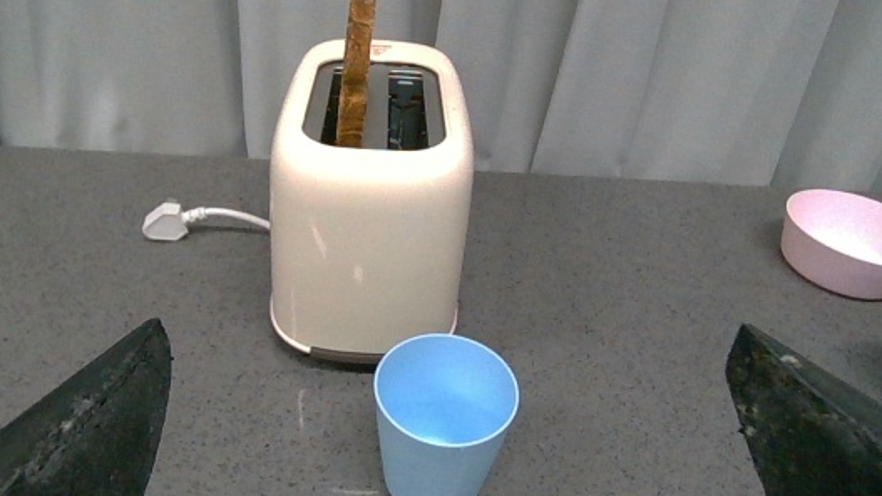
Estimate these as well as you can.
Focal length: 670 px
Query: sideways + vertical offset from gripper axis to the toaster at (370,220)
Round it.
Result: 0.02 meters left, then 0.13 meters down
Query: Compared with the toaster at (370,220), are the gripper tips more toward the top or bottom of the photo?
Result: bottom
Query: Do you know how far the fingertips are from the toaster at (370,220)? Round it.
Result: ~0.30 meters
